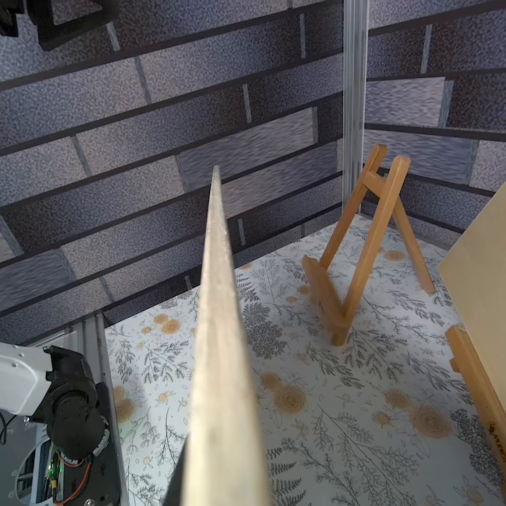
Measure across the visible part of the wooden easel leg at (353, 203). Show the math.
Physical size: about 22.0 cm
Edge pixels: (323, 267), (382, 144)
Size in the image = sqrt((382 - 323)^2 + (267 - 144)^2) = 136 px
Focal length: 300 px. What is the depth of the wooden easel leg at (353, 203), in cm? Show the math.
Depth = focal length * physical size / size in the image = 300 * 22.0 / 136 = 48.5 cm
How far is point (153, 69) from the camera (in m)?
0.556
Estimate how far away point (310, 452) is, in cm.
37.9
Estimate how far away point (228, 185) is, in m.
0.714
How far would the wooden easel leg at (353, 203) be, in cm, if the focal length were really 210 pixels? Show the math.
Depth = focal length * physical size / size in the image = 210 * 22.0 / 136 = 34.0 cm
